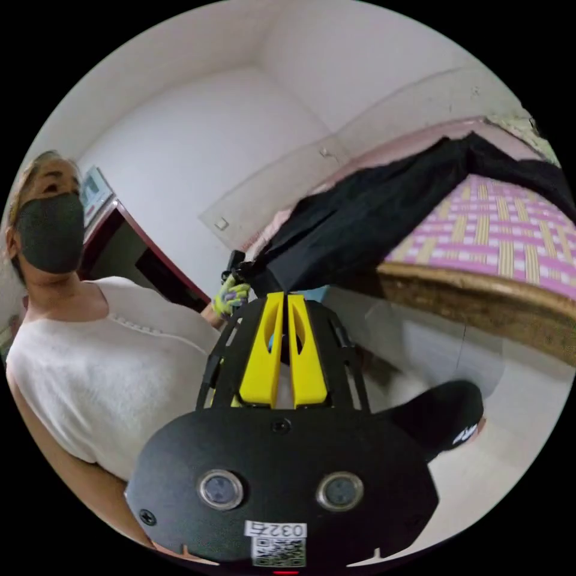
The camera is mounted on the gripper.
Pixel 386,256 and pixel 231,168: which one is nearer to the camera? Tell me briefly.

Pixel 386,256 is closer.

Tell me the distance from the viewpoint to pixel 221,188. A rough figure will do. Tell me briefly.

That's 5 ft.

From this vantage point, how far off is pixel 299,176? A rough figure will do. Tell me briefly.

Roughly 6 ft.

